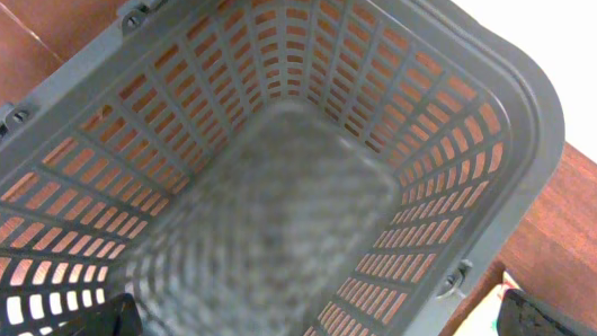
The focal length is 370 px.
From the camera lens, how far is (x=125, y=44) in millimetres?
251

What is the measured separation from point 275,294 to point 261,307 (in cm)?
2.2

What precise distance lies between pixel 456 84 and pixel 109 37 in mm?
260

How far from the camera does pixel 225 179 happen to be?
0.486m

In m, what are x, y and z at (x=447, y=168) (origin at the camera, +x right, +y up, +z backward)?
(0.138, -0.001, -0.330)

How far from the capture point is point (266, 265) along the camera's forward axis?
45.7cm

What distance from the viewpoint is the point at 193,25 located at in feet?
0.957

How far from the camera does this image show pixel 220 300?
0.445 m

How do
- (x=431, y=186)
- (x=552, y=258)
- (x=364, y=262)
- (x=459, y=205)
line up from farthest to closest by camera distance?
(x=552, y=258), (x=364, y=262), (x=431, y=186), (x=459, y=205)

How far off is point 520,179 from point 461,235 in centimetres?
4.9

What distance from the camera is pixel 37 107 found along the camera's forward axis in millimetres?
238

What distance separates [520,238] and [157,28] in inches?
20.55

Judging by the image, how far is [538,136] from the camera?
217 millimetres

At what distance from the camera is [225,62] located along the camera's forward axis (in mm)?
354

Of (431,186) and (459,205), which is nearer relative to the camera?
(459,205)

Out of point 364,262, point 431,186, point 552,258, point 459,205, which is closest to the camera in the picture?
point 459,205

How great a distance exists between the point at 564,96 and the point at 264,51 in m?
0.426

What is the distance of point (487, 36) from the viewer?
0.780 feet

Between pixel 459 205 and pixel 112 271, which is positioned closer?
pixel 459 205

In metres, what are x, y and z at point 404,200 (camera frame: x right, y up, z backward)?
(0.139, -0.042, -0.468)

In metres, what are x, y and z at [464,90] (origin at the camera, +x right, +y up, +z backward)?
(0.138, 0.064, -0.295)

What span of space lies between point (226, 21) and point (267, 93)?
0.482 ft
